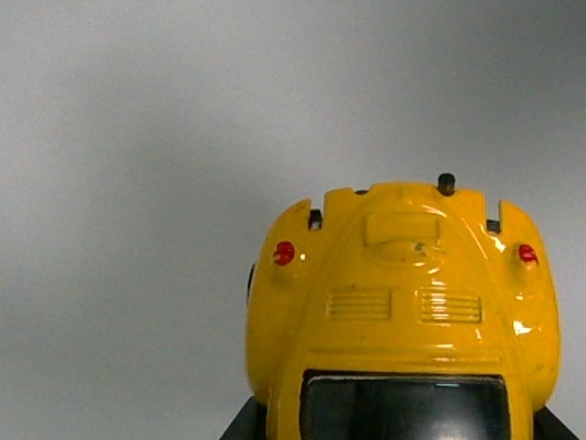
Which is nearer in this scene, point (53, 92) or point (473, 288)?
point (473, 288)

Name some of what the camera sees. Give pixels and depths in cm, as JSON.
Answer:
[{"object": "yellow beetle toy", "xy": [404, 402], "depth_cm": 7.2}]

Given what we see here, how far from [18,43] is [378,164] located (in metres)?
0.205

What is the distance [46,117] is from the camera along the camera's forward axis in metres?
0.327

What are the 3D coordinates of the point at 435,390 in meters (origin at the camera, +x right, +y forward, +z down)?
(0.018, 0.072, 0.021)

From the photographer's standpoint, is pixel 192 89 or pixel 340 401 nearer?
pixel 340 401

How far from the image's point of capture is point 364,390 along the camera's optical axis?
0.074 m

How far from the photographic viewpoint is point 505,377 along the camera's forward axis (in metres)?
0.074

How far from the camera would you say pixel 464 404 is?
72 millimetres

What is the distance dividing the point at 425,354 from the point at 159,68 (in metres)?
0.265

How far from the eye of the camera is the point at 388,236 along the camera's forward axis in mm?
80

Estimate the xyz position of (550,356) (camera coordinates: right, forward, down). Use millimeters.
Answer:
(36, 80, 19)

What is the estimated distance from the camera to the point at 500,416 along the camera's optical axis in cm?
7.3

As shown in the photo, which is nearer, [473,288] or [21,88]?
[473,288]

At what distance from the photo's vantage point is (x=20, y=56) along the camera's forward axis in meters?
0.335

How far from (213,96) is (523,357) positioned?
24.4 cm

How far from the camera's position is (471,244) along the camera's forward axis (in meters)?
0.081
